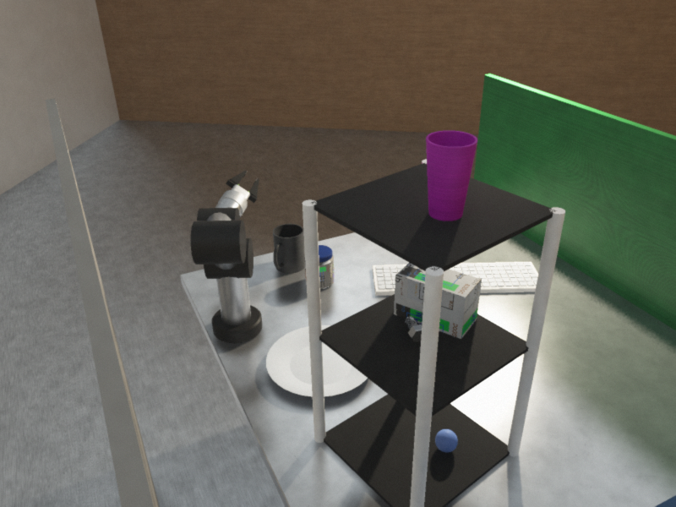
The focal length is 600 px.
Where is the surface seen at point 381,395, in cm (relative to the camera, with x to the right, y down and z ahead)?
(8.8, 28.7, 121.2)

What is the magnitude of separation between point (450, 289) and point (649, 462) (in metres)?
0.49

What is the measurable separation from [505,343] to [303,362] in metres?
0.49

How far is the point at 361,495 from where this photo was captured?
1006 mm

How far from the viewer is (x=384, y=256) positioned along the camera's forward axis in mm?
1691

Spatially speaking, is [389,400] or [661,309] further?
[661,309]

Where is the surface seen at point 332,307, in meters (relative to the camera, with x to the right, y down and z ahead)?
(-0.014, 0.133, 1.481)

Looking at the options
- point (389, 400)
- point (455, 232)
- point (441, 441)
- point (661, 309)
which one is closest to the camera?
point (455, 232)

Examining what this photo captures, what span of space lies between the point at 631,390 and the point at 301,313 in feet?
2.43

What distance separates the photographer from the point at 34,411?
7.311ft

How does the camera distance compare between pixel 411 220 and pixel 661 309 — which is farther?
pixel 661 309

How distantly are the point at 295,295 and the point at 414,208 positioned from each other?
2.401ft

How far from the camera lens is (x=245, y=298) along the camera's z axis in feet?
4.42

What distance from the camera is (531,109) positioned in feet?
5.37

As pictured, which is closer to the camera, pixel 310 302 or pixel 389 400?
pixel 310 302

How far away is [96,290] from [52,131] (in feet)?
1.98

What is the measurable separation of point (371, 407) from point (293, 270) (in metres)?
0.55

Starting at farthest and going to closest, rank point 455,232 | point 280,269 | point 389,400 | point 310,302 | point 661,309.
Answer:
point 280,269 > point 661,309 > point 389,400 > point 310,302 > point 455,232

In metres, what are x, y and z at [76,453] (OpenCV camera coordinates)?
(-0.897, 0.685, 2.051)

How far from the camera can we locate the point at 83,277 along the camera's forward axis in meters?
0.67

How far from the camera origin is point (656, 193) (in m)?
1.34

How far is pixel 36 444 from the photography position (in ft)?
6.85

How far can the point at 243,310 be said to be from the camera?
135.6cm
